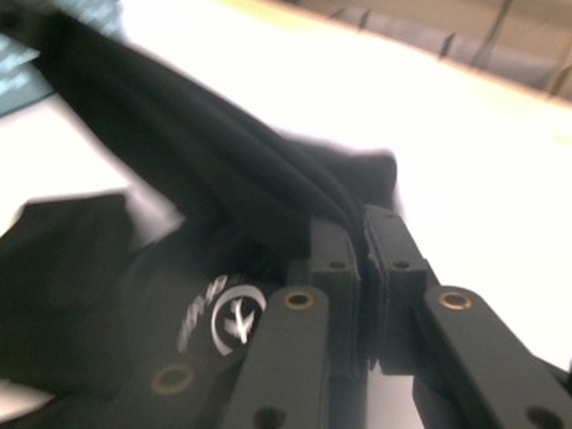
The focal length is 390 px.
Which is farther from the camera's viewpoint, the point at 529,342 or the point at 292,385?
the point at 529,342

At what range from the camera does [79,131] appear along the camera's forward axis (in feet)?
1.090

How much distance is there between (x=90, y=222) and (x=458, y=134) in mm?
277

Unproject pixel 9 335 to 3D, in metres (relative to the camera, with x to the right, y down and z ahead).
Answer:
(-0.135, 0.059, 0.202)

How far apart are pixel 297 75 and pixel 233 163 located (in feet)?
0.778

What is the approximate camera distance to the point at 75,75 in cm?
18.9

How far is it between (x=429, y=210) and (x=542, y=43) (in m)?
1.285

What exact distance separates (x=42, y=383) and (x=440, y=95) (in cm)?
35.0

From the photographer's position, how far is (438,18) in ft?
4.374

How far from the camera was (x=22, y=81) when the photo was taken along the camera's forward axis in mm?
345

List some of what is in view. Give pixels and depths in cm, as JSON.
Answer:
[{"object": "cloth", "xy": [235, 168], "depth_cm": 16.9}]

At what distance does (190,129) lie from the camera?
0.574 feet

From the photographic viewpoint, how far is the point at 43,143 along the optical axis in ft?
1.058

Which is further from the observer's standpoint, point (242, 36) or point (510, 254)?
point (242, 36)

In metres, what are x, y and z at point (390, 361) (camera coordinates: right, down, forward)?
(0.022, 0.031, 0.081)

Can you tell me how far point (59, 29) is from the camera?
0.593ft

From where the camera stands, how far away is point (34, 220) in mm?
262

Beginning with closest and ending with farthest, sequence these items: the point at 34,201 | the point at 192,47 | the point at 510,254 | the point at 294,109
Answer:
the point at 510,254, the point at 34,201, the point at 294,109, the point at 192,47
